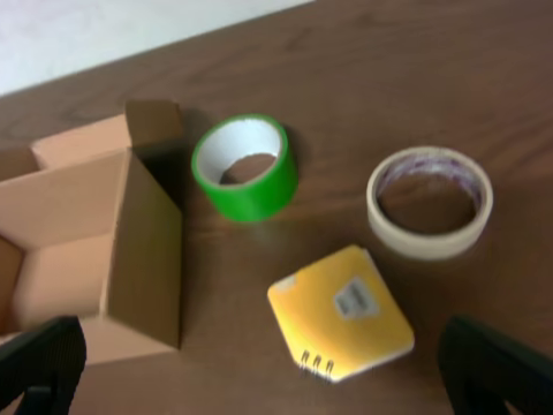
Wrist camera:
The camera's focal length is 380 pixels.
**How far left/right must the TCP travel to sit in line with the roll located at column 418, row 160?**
5.2 inches to the right

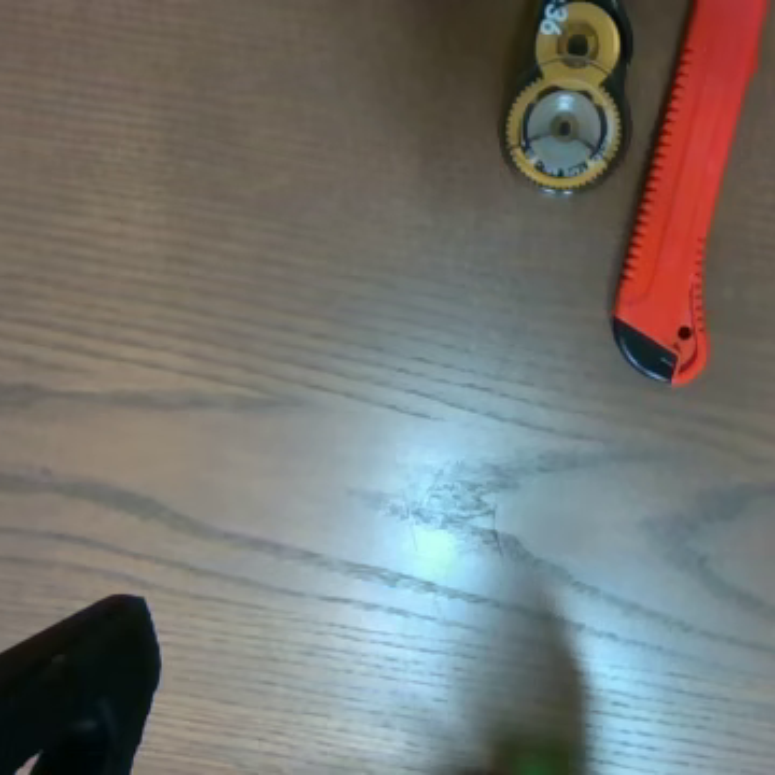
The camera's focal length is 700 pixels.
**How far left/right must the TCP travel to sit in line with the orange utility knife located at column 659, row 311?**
2.8 inches to the right

